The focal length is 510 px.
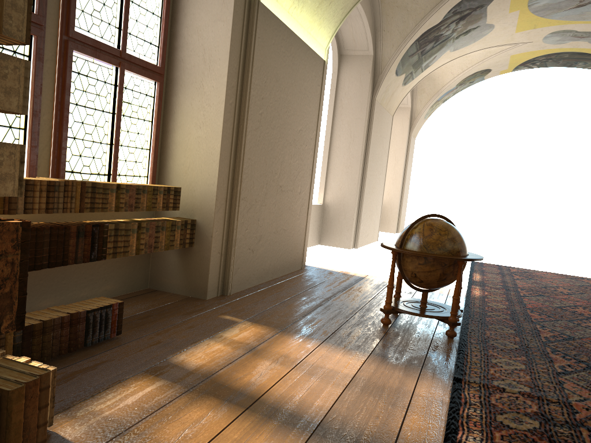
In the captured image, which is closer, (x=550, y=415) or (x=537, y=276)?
(x=550, y=415)

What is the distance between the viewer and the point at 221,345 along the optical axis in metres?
4.95

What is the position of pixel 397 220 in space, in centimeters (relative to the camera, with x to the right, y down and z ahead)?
(435, -50, 2170)

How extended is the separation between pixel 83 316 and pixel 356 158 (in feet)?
34.5

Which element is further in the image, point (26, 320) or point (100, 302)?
point (100, 302)

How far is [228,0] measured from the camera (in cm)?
637

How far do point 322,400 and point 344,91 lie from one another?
36.9ft

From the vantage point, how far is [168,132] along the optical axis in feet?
22.2

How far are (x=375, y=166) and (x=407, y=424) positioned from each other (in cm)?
1227

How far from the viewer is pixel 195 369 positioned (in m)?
4.29

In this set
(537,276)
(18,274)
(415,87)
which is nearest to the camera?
(18,274)

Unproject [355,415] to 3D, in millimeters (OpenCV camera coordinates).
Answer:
(437, 1347, 3745)

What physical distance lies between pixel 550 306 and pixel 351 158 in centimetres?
676

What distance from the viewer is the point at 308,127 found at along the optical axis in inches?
365

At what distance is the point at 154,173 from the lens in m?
6.66

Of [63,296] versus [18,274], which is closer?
[18,274]

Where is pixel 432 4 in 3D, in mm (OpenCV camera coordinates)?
(3343, -5535, 12479)

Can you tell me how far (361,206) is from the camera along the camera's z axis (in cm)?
1435

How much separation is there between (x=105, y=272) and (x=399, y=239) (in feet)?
11.9

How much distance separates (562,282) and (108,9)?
10916 mm

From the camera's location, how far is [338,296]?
25.5 feet

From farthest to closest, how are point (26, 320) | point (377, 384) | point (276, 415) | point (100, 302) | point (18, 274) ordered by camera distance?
point (100, 302)
point (377, 384)
point (26, 320)
point (276, 415)
point (18, 274)

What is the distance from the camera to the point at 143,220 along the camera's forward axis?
19.1 ft
